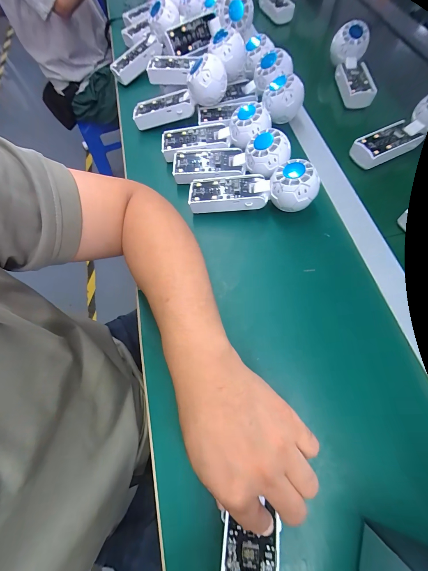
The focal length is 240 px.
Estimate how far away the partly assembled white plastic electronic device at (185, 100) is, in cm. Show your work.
Edges: (139, 130), (224, 67)
Physical span ≈ 18.0 cm
Apparent span = √((224 − 139)² + (130 − 67)²) = 106 px
Distance = focal length × physical span ÷ apparent span = 240 × 18.0 ÷ 106 = 40.8 cm
